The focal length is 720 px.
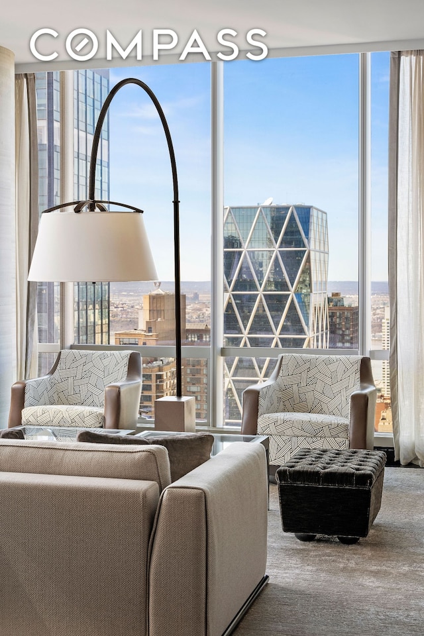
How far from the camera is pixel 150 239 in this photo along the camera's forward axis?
231 inches

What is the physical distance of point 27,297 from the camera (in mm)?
5980

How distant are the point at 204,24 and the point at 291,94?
99 cm

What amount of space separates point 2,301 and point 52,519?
11.6 ft

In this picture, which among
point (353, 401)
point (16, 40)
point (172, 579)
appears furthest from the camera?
point (16, 40)

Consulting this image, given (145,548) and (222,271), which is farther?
(222,271)

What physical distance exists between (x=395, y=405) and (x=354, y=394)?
0.97 metres

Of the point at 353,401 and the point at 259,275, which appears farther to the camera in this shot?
the point at 259,275

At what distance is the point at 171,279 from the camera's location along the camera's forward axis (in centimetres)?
595

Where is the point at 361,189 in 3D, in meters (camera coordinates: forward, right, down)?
(5.52, 1.14, -0.98)

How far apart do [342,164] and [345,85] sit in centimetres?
60

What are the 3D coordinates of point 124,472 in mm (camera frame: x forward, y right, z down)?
(2275, -274, 486)

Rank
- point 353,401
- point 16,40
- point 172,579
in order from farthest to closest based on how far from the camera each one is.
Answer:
point 16,40
point 353,401
point 172,579

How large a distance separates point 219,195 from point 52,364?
200 centimetres

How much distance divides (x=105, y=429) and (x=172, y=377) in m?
1.42

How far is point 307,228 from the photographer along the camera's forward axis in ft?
18.5

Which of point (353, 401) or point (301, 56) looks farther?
point (301, 56)

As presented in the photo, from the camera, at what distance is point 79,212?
2.36 meters

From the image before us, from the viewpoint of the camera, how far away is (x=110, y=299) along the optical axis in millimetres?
6086

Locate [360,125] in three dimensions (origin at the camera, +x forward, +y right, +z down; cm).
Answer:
(550, 113, -146)

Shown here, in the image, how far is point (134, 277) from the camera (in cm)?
237

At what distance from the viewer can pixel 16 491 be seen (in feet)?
7.26

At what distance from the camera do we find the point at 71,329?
6121 mm
